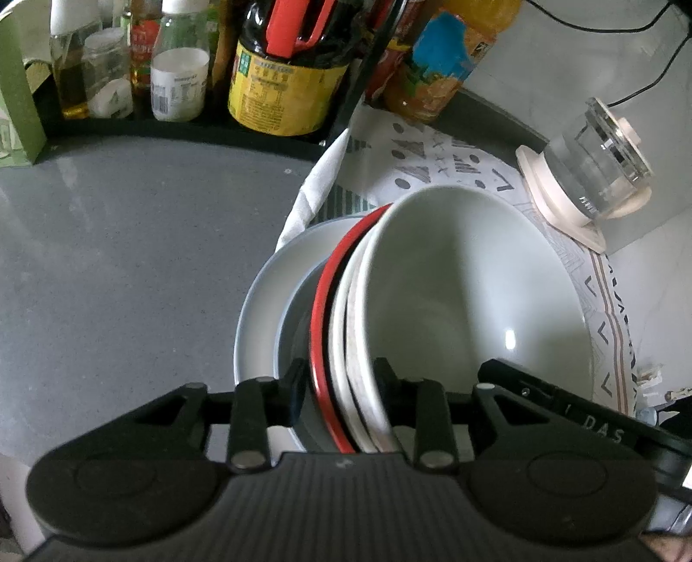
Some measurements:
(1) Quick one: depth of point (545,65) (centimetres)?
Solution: Around 33.8 centimetres.
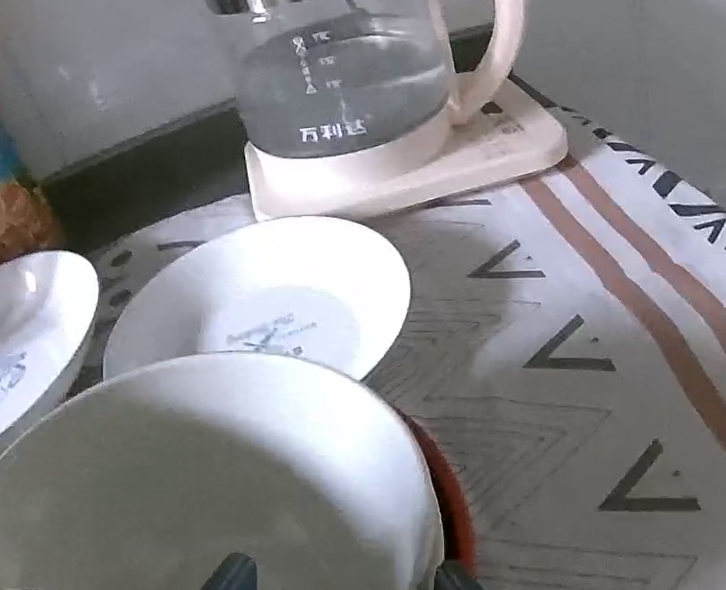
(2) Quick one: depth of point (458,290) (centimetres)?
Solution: Around 38.6 centimetres.
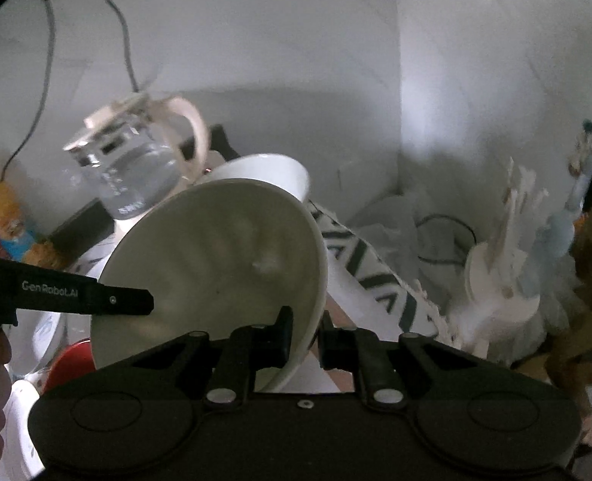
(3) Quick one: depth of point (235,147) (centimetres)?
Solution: Around 60.7 centimetres.
